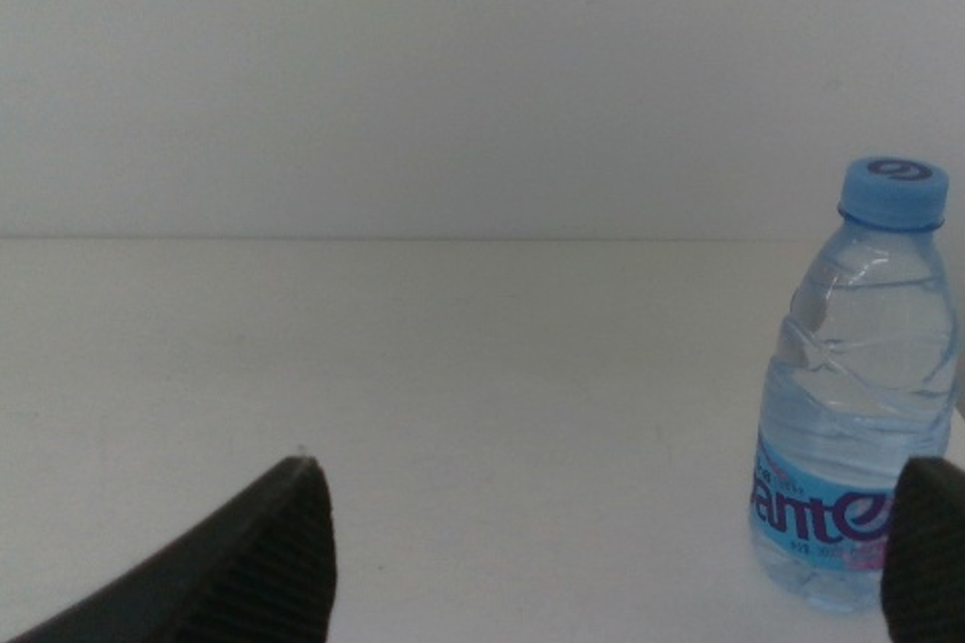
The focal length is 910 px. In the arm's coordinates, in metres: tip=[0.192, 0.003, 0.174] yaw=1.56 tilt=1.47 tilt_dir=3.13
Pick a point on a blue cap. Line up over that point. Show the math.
Blue cap: at (895, 189)
Where the gripper would land: below the picture
Error right in the picture: about 0.092 m
Error up in the picture: about 0.166 m
Picture right, in the arm's axes = (cos(yaw), sin(yaw)) = (cos(1.56), sin(1.56)) = (0.011, 1.000)
Picture up, in the arm's axes = (-sin(yaw), cos(yaw)) = (-1.000, 0.011)
Move = error right * picture right + error up * picture up = 0.092 * (0.011, 1.000) + 0.166 * (-1.000, 0.011) = (-0.165, 0.094) m
Target = tip + move = (0.192, 0.003) + (-0.165, 0.094) = (0.027, 0.097) m
Distance to move = sqrt((-0.165)^2 + 0.094^2) = 0.190 m
Lined up before the move (within 0.02 m)? 0.190 >= 0.02, so no
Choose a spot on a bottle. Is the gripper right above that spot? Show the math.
Bottle: at (859, 382)
Where the gripper would land: below the picture
Error right in the picture: about 0.092 m
Error up in the picture: about 0.160 m
Picture right, in the arm's axes = (cos(yaw), sin(yaw)) = (cos(1.56), sin(1.56)) = (0.011, 1.000)
Picture up, in the arm's axes = (-sin(yaw), cos(yaw)) = (-1.000, 0.011)
Move = error right * picture right + error up * picture up = 0.092 * (0.011, 1.000) + 0.160 * (-1.000, 0.011) = (-0.159, 0.094) m
Target = tip + move = (0.192, 0.003) + (-0.159, 0.094) = (0.033, 0.097) m
Distance to move = sqrt((-0.159)^2 + 0.094^2) = 0.185 m
Lined up (within 0.02 m)? 0.185 >= 0.02, so no
